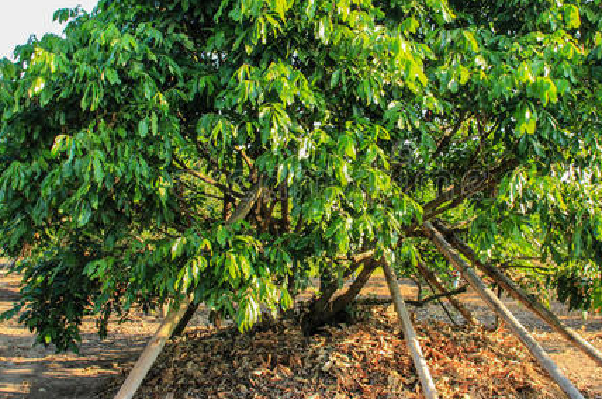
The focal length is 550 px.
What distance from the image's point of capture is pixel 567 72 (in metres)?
4.42

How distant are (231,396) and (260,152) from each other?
260 centimetres

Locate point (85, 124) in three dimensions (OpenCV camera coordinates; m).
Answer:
(-1.75, -0.62, 4.58)

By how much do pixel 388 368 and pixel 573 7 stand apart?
13.9 feet

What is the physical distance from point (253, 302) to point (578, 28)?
4515mm

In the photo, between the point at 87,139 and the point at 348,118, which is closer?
the point at 87,139

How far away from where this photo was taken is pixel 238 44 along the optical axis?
14.9 ft

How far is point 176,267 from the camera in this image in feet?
15.4

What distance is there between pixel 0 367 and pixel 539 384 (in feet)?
24.5

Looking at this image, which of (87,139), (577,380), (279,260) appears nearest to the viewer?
(87,139)

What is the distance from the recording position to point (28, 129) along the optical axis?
4.50 metres

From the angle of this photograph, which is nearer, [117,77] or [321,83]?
[117,77]

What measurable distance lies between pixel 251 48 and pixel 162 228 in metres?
2.35

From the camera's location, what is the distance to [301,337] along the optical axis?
6.97 meters

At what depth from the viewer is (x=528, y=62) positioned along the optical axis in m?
4.45

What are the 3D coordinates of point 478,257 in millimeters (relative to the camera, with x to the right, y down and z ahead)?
(2099, 688, 6414)

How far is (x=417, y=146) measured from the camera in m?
5.30

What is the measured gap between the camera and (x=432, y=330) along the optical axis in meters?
7.24

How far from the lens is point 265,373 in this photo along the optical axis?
618 cm

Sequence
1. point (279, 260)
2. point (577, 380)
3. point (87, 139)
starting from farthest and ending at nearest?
point (577, 380), point (279, 260), point (87, 139)

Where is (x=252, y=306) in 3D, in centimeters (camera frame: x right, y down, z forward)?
(-38, 84, 440)

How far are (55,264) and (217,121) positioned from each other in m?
3.46
